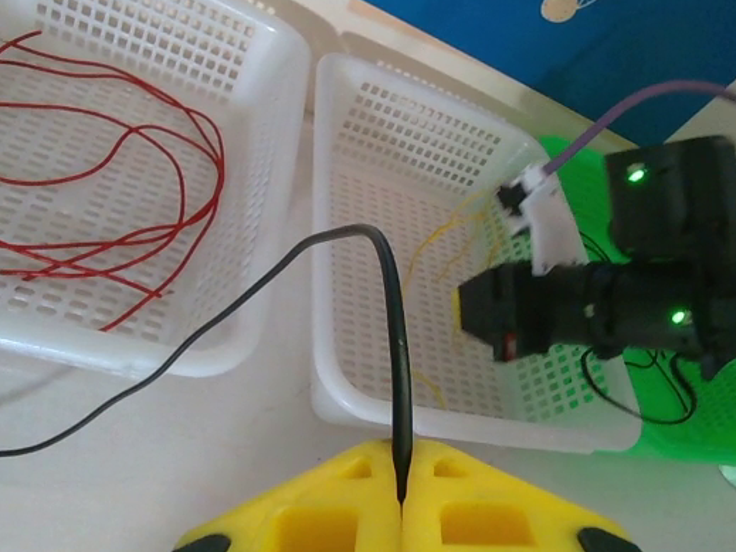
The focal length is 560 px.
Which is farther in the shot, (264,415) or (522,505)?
(264,415)

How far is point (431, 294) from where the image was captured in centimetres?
52.7

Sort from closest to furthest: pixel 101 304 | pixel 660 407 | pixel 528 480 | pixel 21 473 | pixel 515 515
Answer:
pixel 515 515, pixel 21 473, pixel 101 304, pixel 528 480, pixel 660 407

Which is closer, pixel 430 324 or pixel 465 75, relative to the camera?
pixel 430 324

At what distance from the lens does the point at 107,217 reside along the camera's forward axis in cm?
41.6

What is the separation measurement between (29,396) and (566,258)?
35.1cm

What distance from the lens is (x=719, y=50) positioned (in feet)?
1.844

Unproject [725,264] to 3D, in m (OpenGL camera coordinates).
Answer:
(0.186, 0.006, -0.280)

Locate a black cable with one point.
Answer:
[392, 297]

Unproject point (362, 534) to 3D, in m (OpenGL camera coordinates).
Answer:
(-0.001, -0.030, -0.065)

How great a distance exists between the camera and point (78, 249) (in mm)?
392

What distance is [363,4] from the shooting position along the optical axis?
21.31 inches

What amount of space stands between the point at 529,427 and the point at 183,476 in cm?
21.9

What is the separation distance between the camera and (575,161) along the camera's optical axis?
0.648 m

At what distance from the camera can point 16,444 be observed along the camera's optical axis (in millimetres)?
319

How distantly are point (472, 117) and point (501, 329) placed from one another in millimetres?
271

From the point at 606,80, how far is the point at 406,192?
0.833ft

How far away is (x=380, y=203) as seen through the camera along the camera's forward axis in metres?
0.568
